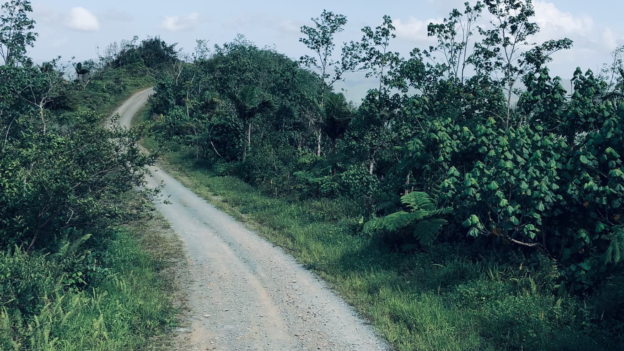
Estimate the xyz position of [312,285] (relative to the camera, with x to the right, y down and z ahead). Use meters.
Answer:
(0.02, 2.15, 10.21)

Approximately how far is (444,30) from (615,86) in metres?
5.32

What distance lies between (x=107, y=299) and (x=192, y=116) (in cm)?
3084

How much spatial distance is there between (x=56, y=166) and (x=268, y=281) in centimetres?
446

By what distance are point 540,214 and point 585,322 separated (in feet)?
6.94

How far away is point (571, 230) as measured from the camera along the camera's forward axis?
27.8ft

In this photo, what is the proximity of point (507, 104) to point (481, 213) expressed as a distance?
483cm

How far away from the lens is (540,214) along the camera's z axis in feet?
28.1

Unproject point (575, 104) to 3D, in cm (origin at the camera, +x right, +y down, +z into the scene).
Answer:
(499, -135, 938)

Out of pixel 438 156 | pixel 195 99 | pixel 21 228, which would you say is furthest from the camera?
pixel 195 99

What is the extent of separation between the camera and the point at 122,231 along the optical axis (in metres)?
13.0

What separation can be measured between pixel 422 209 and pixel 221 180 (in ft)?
45.3

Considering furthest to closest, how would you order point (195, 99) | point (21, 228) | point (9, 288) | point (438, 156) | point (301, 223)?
point (195, 99), point (301, 223), point (438, 156), point (21, 228), point (9, 288)

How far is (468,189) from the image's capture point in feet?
28.8

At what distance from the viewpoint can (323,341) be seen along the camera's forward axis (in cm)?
762

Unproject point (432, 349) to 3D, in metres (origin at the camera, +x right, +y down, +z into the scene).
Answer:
(1.65, 2.36, 7.00)

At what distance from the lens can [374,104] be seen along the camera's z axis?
17144 mm

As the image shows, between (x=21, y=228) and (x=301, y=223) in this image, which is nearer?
(x=21, y=228)

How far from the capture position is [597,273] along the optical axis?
7740 millimetres

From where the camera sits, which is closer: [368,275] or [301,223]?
[368,275]

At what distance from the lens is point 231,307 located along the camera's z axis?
9.11 m

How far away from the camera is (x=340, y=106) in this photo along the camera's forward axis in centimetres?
2033

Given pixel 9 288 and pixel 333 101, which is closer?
pixel 9 288
